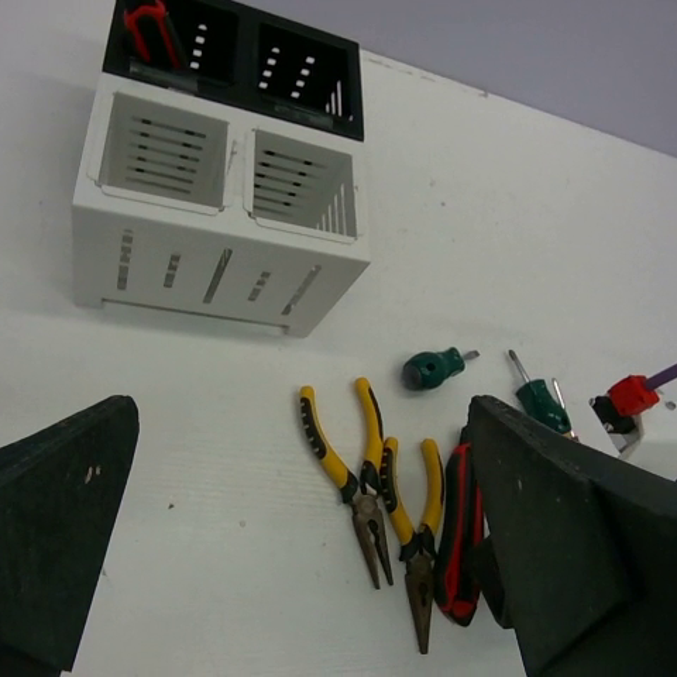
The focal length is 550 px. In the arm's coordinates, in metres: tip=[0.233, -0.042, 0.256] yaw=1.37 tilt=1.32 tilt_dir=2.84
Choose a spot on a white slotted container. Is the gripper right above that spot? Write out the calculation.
White slotted container: at (216, 210)
Where the gripper would land: (176, 517)
Error right in the image ≈ -0.009 m (as if seen from straight overhead; perspective puts the point's pixel right of the landing spot)
Error up in the image ≈ 0.164 m
Image right, in the arm's axes = (cos(yaw), sin(yaw)) = (cos(1.37), sin(1.37)) = (0.199, 0.980)
Image up, in the arm's axes = (-sin(yaw), cos(yaw)) = (-0.980, 0.199)
Move = error right × image right + error up × image up = -0.009 × (0.199, 0.980) + 0.164 × (-0.980, 0.199) = (-0.163, 0.024) m
New position = tip + move = (0.233, -0.042) + (-0.163, 0.024) = (0.070, -0.018) m
Length of the move = √((-0.163)² + 0.024²) = 0.165 m
Lined up (within 0.02 m)? 0.165 ≥ 0.02, so no
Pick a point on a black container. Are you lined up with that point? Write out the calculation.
Black container: at (301, 71)
Where the gripper would land: (176, 517)
Error right in the image ≈ 0.053 m
Error up in the image ≈ 0.347 m
Image right, in the arm's axes = (cos(yaw), sin(yaw)) = (cos(1.37), sin(1.37)) = (0.199, 0.980)
Image up, in the arm's axes = (-sin(yaw), cos(yaw)) = (-0.980, 0.199)
Move = error right × image right + error up × image up = 0.053 × (0.199, 0.980) + 0.347 × (-0.980, 0.199) = (-0.330, 0.121) m
New position = tip + move = (0.233, -0.042) + (-0.330, 0.121) = (-0.097, 0.079) m
Length of the move = √((-0.330)² + 0.121²) = 0.351 m
Lined up (within 0.02 m)? 0.351 ≥ 0.02, so no
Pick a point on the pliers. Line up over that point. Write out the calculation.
Pliers: at (361, 494)
Where the gripper would land: (176, 517)
Error right in the image ≈ 0.138 m
Error up in the image ≈ 0.022 m
Image right, in the arm's axes = (cos(yaw), sin(yaw)) = (cos(1.37), sin(1.37)) = (0.199, 0.980)
Image up, in the arm's axes = (-sin(yaw), cos(yaw)) = (-0.980, 0.199)
Move = error right × image right + error up × image up = 0.138 × (0.199, 0.980) + 0.022 × (-0.980, 0.199) = (0.006, 0.140) m
New position = tip + move = (0.233, -0.042) + (0.006, 0.140) = (0.239, 0.098) m
Length of the move = √(0.006² + 0.140²) = 0.140 m
Already lined up (within 0.02 m)? 0.140 ≥ 0.02, so no
